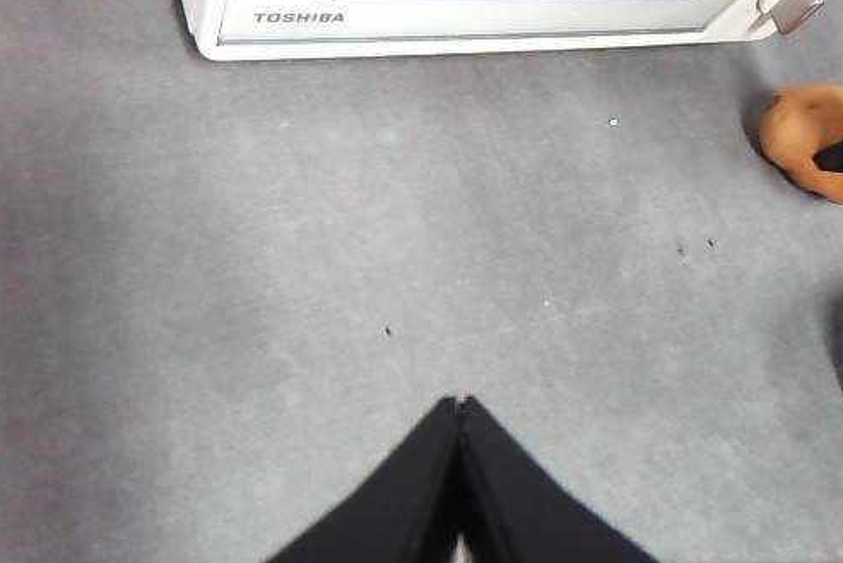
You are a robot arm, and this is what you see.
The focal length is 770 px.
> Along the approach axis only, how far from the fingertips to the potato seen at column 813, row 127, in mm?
383
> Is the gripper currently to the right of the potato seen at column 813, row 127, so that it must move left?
No
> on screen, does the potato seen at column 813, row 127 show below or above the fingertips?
Above
